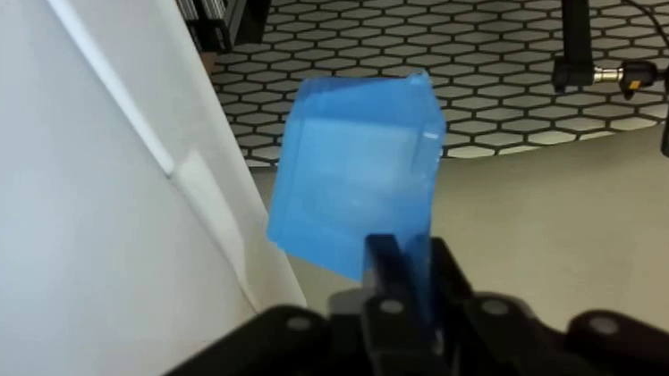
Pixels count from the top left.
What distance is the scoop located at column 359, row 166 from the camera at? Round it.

Depth: 18cm.

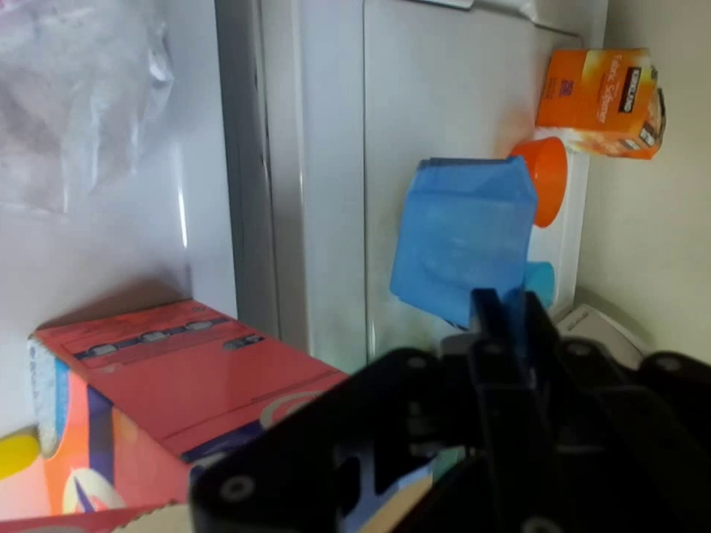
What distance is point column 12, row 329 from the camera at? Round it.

Depth: 32cm.

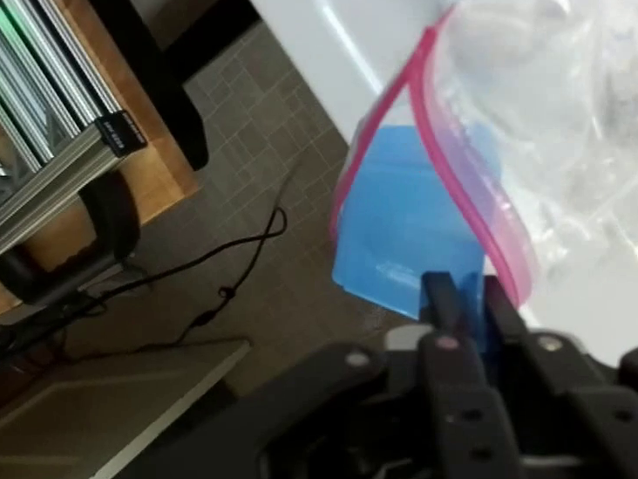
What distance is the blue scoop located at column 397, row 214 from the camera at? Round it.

Depth: 18cm.

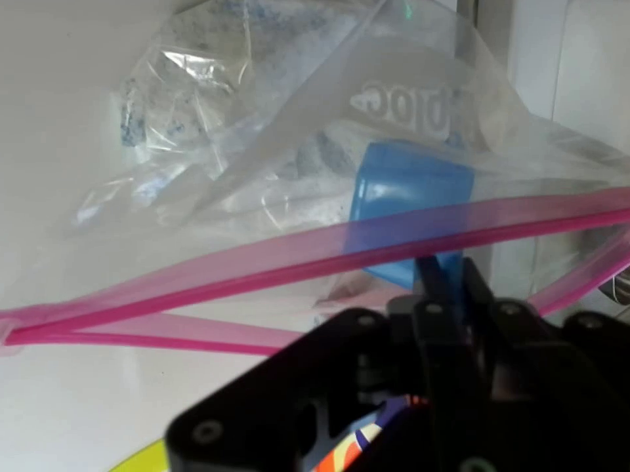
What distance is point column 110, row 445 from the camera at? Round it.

Depth: 31cm.

